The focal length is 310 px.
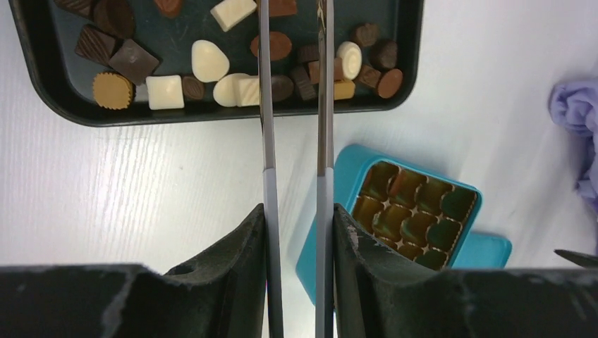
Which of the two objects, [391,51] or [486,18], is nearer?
[391,51]

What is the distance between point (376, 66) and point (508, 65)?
20.9cm

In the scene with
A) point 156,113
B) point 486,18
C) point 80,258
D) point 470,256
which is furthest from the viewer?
point 470,256

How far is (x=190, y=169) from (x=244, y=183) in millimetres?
55

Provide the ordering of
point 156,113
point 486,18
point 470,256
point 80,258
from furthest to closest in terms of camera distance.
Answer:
point 470,256 → point 486,18 → point 80,258 → point 156,113

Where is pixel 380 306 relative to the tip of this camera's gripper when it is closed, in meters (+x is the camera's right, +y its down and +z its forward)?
(0.016, 0.007, -0.092)

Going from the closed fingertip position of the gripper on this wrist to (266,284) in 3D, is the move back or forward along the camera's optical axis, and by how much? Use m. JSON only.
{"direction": "back", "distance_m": 0.023}

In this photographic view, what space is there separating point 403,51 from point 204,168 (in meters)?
0.244

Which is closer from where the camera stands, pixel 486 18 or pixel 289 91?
pixel 289 91

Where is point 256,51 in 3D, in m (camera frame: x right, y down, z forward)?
(-0.043, -0.109, 0.276)

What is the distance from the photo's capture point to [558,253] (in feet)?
1.331

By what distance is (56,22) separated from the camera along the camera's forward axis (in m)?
0.231

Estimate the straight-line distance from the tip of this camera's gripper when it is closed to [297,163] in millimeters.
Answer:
189

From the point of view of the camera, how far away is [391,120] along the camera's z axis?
0.362 metres

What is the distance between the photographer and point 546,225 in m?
0.534

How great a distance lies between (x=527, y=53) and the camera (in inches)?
16.04

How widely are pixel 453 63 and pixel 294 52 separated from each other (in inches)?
8.06

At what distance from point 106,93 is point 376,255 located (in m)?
0.251

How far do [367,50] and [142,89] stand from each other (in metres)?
0.223

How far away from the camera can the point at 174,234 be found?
31.1 centimetres

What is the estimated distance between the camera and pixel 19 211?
0.259m

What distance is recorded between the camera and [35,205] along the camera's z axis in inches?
10.31

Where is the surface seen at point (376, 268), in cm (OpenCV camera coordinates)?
(1.7, 2.3, 7.2)

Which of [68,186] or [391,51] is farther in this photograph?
[391,51]

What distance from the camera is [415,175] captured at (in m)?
0.353

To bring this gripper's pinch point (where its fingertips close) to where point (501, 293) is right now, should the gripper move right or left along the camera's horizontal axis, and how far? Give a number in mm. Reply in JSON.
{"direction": "right", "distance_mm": 23}

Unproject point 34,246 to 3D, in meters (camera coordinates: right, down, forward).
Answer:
(-0.241, 0.069, 0.270)
